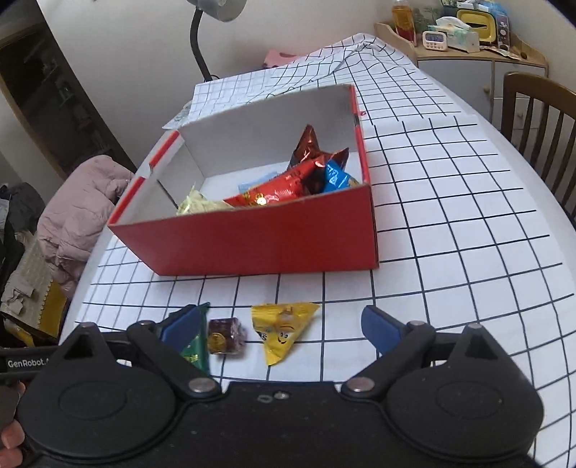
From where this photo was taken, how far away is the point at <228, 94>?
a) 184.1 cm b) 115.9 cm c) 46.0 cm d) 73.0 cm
d)
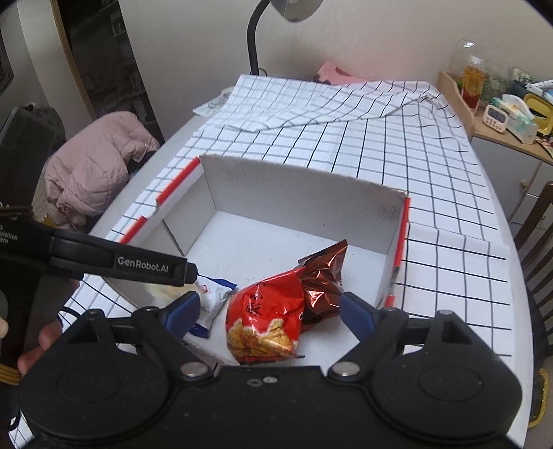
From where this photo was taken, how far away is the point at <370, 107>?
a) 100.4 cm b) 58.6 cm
b)
